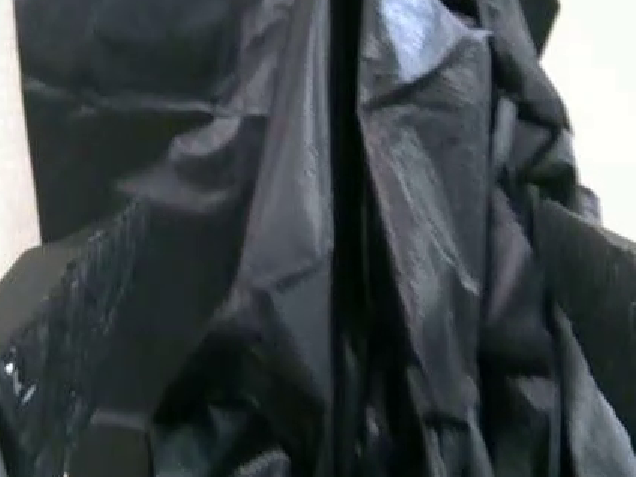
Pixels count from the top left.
**Is point (23, 345) in excess of 5 centimeters from the lens? Answer yes or no.**
yes

**which one is more distant point (14, 309) or point (80, 90)**
point (80, 90)

**In the actual world, point (213, 236) is how far from point (80, 90)? Use centimetres.**
7.3 centimeters

**What depth does the camera see point (12, 21) at? Use centimetres.**
20.4 centimeters

**distance from point (12, 21) to point (23, 345)? Use centimetres.**
17.7 centimeters

